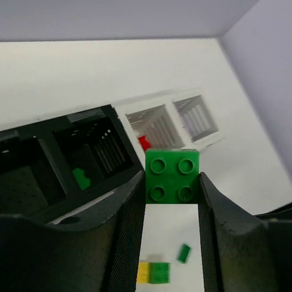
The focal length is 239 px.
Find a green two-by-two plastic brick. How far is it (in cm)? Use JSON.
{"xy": [172, 176], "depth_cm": 13.7}
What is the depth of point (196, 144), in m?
0.396
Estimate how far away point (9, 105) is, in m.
0.371
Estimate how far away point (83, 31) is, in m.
0.467
